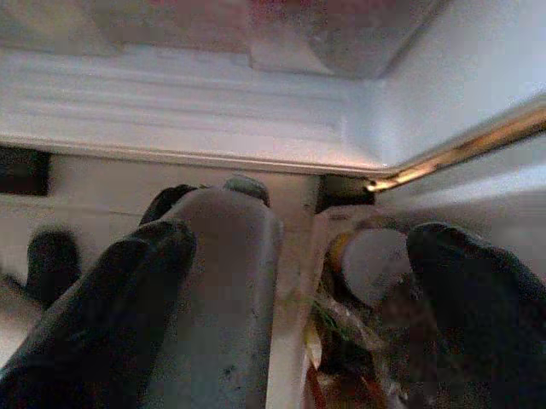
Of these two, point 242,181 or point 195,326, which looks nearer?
point 195,326

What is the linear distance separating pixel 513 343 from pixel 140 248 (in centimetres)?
7.7

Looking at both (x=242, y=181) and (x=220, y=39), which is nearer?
(x=242, y=181)

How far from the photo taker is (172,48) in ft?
1.378

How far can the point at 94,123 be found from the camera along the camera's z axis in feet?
1.387

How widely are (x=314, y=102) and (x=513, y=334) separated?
393 millimetres

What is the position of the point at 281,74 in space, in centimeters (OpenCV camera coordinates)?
(1.2, -15.6, 42.8)

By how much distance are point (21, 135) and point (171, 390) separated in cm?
45.8

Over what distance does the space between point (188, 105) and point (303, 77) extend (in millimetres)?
145

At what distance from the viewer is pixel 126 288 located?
6.6 centimetres

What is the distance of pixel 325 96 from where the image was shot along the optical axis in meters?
0.431

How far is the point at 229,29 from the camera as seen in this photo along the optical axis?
0.380 m

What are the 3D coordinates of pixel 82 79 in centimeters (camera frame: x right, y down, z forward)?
(-23.0, -14.7, 42.0)

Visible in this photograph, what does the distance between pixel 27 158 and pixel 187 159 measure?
232 millimetres

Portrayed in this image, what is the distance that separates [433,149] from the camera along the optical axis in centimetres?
36.1

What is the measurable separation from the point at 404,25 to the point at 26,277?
0.635 metres

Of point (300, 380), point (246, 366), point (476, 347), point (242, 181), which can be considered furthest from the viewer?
point (300, 380)

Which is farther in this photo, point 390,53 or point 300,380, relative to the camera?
point 300,380

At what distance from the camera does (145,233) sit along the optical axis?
0.278 feet

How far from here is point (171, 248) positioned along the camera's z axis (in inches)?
3.41

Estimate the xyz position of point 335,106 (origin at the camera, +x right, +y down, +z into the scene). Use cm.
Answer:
(7.9, -11.6, 43.0)

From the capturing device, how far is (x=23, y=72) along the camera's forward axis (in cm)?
41.8

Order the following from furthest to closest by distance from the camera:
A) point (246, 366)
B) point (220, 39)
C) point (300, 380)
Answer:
point (300, 380)
point (220, 39)
point (246, 366)
